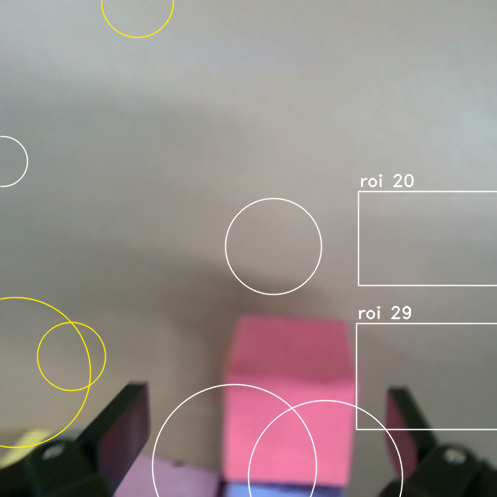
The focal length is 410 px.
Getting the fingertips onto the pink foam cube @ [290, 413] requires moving 0.4 inches right, 0.1 inches down and 0.1 inches forward.
